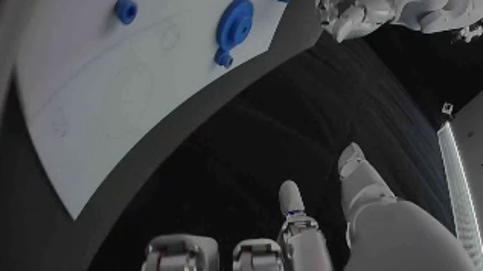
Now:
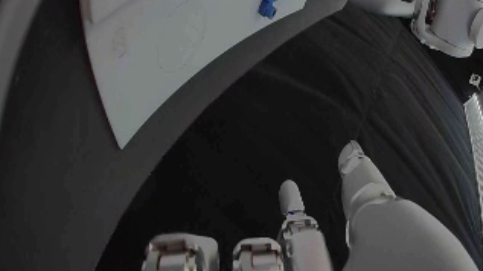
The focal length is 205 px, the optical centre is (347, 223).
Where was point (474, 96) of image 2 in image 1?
[447, 124]
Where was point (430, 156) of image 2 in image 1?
[403, 188]
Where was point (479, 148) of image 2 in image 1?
[452, 174]
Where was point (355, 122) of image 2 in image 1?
[327, 157]
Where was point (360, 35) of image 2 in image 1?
[334, 68]
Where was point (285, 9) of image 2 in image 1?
[245, 55]
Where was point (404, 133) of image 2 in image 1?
[377, 167]
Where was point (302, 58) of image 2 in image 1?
[274, 94]
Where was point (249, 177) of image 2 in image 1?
[215, 222]
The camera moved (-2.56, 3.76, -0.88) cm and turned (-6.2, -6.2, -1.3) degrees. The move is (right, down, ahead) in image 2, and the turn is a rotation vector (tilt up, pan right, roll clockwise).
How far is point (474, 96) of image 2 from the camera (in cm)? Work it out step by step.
In image 1: (447, 124)
Lens distortion: too large to triangulate
Depth by eye ≈ 267.0 cm
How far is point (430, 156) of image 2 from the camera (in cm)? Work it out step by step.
In image 1: (403, 188)
Lens distortion: too large to triangulate
Depth by eye ≈ 123.2 cm
